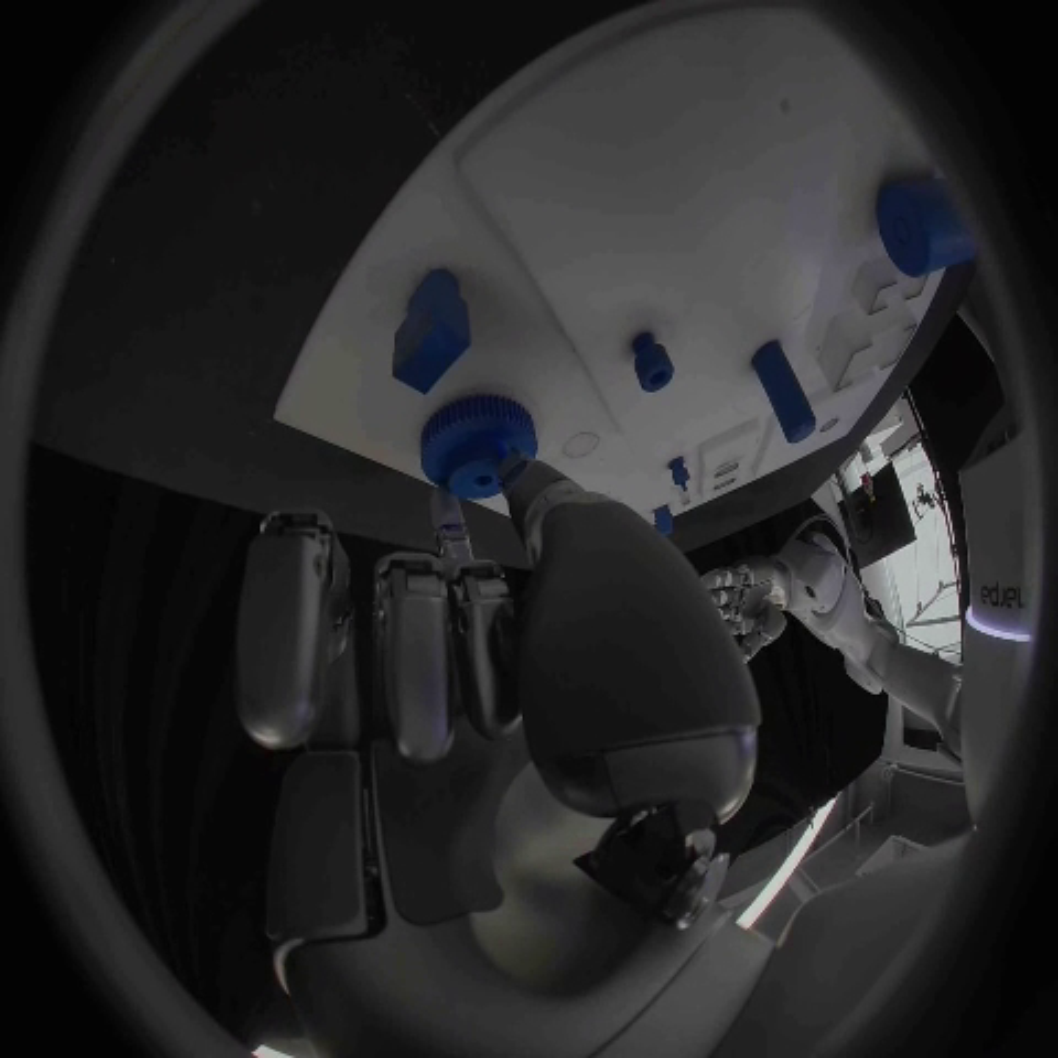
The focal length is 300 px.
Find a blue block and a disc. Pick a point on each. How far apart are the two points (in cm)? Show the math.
Blue block: at (430, 331), depth ≈ 6.5 cm
Disc: at (470, 437), depth ≈ 12.7 cm
Offset in the image plane ≈ 0.7 cm
Depth offset = 12.7 - 6.5 = 6.2 cm
Total distance = √(offset in the image plane² + depth offset²) = √(0.7² + 6.2²) = 6.2 cm
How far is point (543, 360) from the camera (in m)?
0.114
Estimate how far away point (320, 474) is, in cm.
14.8
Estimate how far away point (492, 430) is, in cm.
12.6
